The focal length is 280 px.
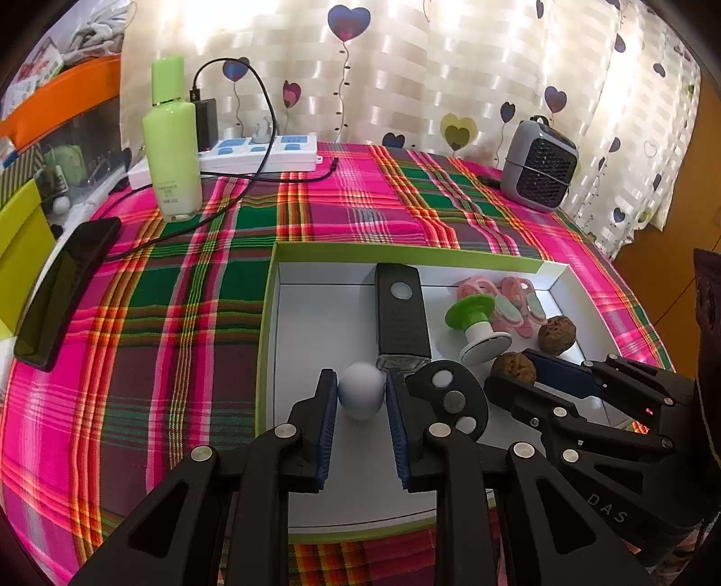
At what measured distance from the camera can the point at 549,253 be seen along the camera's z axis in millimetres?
272

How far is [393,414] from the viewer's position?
92 millimetres

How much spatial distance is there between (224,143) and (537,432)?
0.43 metres

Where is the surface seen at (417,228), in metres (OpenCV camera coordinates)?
(0.050, -0.070, 0.237)

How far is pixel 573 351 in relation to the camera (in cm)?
17.6

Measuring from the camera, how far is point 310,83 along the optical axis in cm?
31.8

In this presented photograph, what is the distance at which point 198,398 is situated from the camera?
0.395ft

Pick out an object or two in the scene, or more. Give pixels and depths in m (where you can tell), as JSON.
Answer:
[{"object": "small white ball", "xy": [361, 391], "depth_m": 0.114}, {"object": "dark phone", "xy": [62, 288]}, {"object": "green bottle", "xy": [171, 144], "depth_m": 0.154}, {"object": "plaid tablecloth", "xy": [189, 315], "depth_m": 0.150}, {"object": "white power strip", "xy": [297, 159], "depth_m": 0.280}, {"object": "grey fan heater", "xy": [538, 163], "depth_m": 0.289}]

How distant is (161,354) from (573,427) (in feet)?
0.69

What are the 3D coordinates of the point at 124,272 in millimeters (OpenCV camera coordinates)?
(-188, -27, 161)

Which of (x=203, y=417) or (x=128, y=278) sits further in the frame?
(x=128, y=278)

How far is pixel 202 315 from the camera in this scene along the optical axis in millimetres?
151

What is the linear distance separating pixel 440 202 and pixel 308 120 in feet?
0.85

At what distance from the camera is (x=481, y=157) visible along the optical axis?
0.45 meters

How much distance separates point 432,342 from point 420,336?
2.8 cm

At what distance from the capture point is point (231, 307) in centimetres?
15.8

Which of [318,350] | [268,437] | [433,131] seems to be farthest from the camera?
[433,131]

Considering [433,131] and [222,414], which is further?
[433,131]
